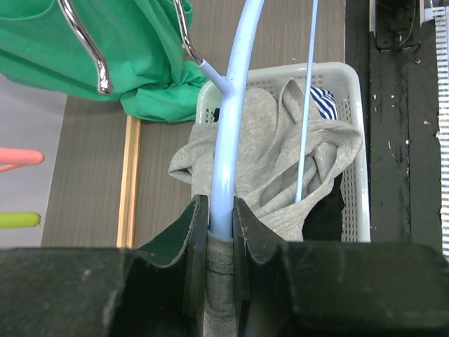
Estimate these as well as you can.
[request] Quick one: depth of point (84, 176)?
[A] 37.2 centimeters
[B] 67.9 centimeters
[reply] B
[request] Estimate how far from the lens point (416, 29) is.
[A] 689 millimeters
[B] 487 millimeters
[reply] B
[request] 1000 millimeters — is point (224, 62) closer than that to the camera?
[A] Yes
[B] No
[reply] A
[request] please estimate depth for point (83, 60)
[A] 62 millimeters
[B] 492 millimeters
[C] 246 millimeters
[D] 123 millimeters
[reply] B
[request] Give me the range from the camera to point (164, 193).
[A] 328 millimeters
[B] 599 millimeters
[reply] B
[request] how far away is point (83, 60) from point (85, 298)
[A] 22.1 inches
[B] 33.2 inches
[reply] A
